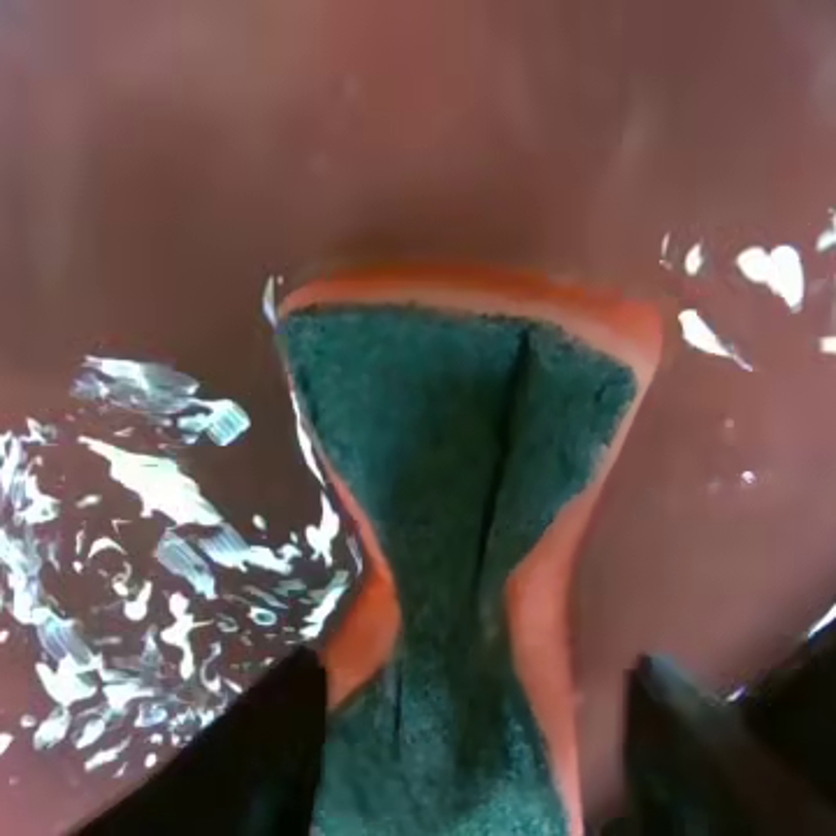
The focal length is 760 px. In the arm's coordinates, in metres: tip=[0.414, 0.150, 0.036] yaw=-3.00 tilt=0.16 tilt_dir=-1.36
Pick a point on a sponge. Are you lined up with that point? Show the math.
Sponge: pixel (453, 465)
Where the gripper would land: (471, 658)
Error right in the picture ~ -0.002 m
Error up in the picture ~ 0.028 m
Picture right, in the arm's axes = (cos(yaw), sin(yaw)) = (cos(-3.00), sin(-3.00)) = (-0.990, -0.141)
Picture up, in the arm's axes = (-sin(yaw), cos(yaw)) = (0.141, -0.990)
Move = error right * picture right + error up * picture up = -0.002 * (-0.990, -0.141) + 0.028 * (0.141, -0.990) = (0.006, -0.027) m
New position = tip + move = (0.414, 0.150) + (0.006, -0.027) = (0.420, 0.123) m
Distance to move = sqrt(0.006**2 + (-0.027)**2) = 0.028 m
Lined up (within 0.02 m)? 0.028 >= 0.02, so no
